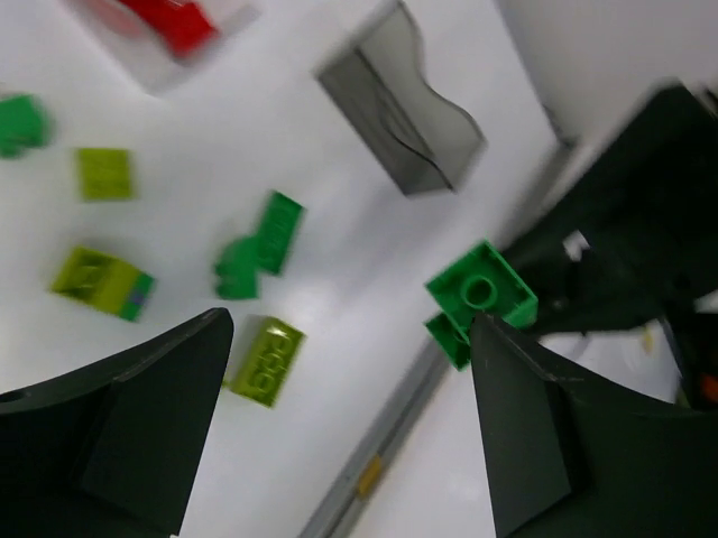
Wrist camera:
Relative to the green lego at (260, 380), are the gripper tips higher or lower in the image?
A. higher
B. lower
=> A
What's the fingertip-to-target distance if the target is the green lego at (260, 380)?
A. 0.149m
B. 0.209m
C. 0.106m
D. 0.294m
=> B
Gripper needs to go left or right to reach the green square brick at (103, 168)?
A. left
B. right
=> A
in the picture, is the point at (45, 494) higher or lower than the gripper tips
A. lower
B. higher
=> A
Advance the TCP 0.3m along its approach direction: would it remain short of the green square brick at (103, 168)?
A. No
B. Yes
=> A
